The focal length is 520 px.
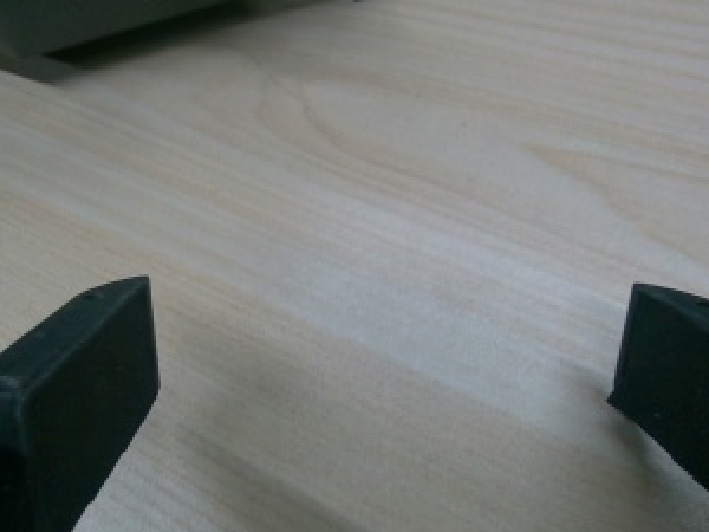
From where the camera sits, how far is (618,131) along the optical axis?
174mm

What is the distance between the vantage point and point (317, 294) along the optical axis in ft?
0.49

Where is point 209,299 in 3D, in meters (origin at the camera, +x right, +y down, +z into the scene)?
(-0.044, 0.010, 0.153)

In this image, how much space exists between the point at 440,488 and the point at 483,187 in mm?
92

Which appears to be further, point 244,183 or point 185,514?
point 244,183

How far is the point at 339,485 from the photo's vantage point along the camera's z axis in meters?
0.12

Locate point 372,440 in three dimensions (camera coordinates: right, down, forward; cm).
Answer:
(0.4, 4.3, 12.8)

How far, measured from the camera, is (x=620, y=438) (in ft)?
0.41

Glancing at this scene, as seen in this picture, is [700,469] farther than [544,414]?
No

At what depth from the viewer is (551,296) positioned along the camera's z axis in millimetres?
144

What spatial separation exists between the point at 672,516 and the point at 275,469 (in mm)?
90

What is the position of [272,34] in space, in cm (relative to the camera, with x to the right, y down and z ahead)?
(-3.6, -10.1, 22.1)

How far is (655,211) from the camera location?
156mm

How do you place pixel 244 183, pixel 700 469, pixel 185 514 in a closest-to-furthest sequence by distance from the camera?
pixel 700 469 < pixel 185 514 < pixel 244 183

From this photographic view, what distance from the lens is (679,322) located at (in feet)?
0.27

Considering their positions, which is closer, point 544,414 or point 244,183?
point 544,414

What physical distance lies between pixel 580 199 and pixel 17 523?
0.518ft

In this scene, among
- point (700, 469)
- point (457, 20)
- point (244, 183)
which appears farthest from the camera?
point (457, 20)

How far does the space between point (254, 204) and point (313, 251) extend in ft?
0.10

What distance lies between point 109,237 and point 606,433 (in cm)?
15.7

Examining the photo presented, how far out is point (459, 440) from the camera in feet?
0.41

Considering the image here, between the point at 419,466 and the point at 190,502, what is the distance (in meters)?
0.06

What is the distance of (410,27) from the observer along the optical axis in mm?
216
